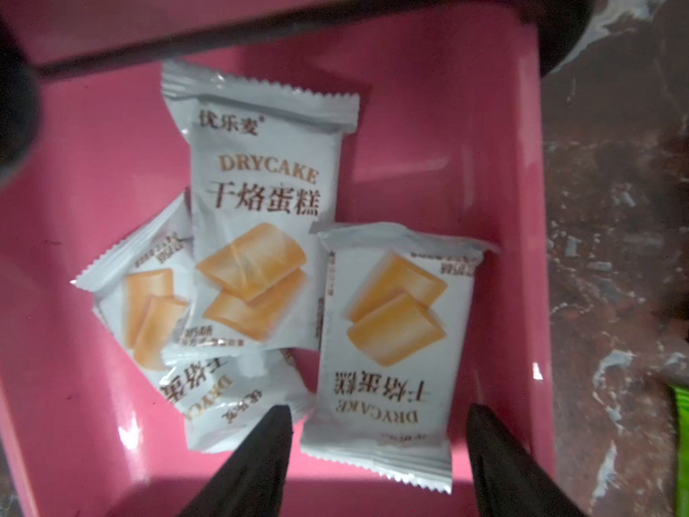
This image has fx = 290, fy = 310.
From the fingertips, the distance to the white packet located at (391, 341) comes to 30 millimeters.
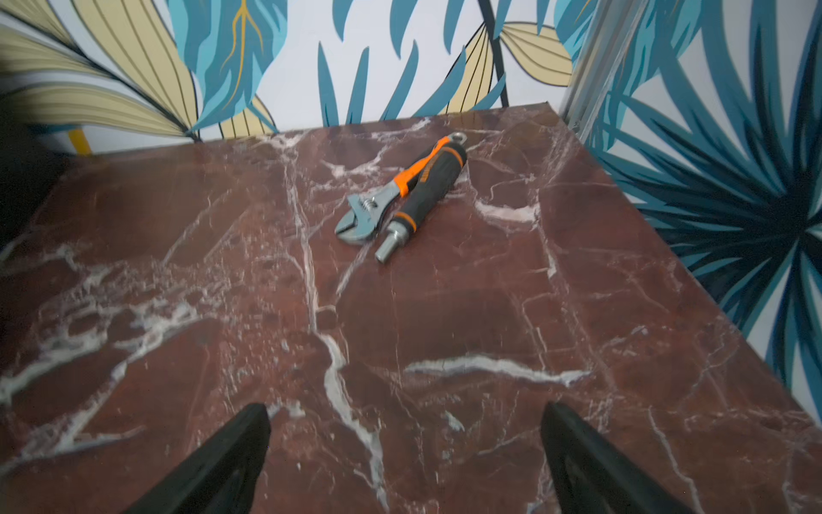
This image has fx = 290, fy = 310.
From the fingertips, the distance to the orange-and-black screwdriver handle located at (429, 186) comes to 222 millimeters.
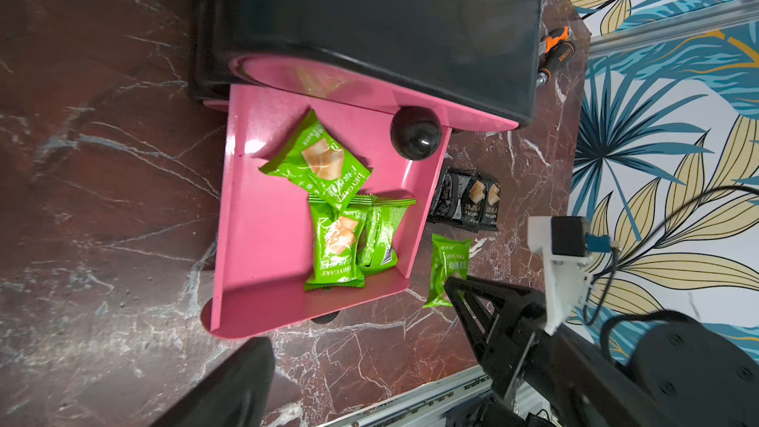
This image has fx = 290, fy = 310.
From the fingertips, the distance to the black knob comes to 102 millimeters.
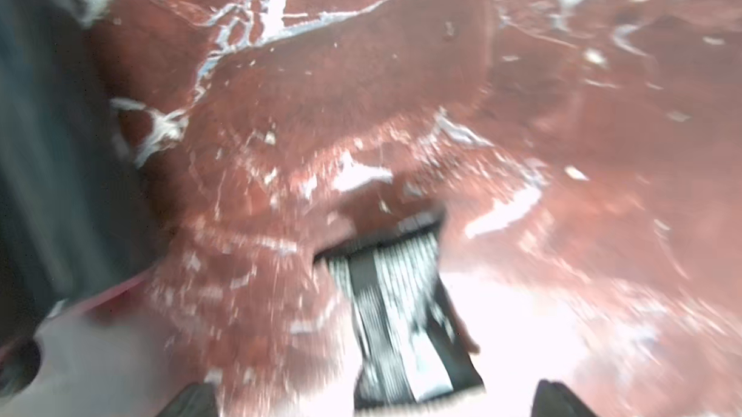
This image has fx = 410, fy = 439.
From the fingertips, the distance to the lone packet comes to 52 millimeters.
